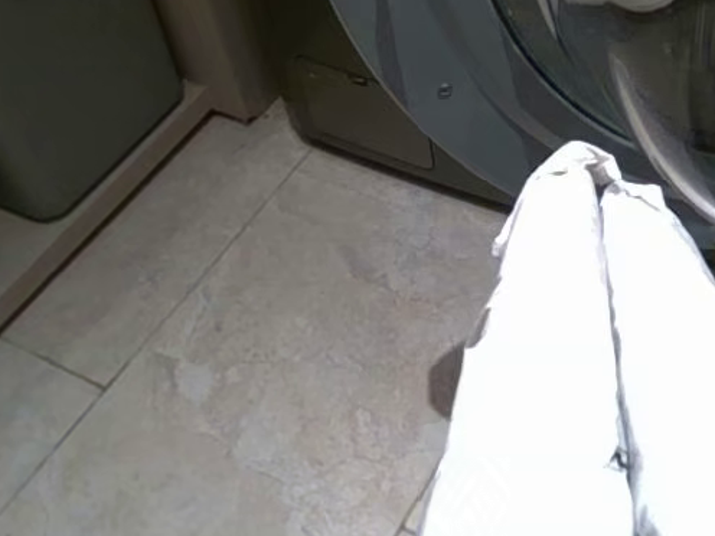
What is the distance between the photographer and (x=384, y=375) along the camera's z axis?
99.1cm

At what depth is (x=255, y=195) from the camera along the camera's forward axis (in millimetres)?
1194

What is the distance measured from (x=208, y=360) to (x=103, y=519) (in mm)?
189

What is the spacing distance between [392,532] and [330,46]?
0.50m

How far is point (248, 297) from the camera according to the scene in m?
1.09

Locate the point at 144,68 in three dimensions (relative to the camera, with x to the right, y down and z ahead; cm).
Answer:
(-24.5, -23.5, 115.5)

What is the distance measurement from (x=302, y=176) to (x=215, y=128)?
0.16m

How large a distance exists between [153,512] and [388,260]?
36.3 cm

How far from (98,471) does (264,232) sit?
1.076ft

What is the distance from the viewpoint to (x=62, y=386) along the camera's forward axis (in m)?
1.06

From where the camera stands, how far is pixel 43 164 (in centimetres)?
106.4

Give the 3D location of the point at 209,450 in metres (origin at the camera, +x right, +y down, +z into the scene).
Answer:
(-0.143, 0.182, 0.977)

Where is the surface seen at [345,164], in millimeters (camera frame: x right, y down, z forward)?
(-12, -129, 1196)

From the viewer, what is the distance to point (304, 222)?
3.775 ft

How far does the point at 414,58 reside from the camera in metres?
0.49

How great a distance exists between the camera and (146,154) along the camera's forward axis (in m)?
1.19

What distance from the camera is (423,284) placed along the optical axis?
105.7cm
